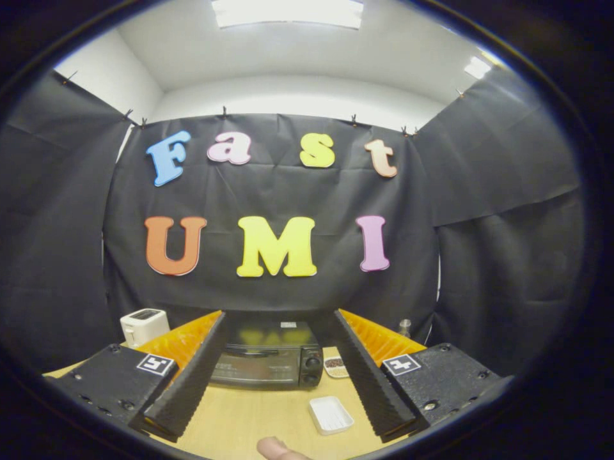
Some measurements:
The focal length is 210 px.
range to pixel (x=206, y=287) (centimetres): 76.8
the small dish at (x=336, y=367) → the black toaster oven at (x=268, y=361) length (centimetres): 24.9
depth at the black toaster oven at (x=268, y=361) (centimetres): 47.3
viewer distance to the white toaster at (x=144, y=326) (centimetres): 44.8
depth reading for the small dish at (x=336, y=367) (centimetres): 54.5
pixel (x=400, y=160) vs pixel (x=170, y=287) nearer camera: pixel (x=170, y=287)
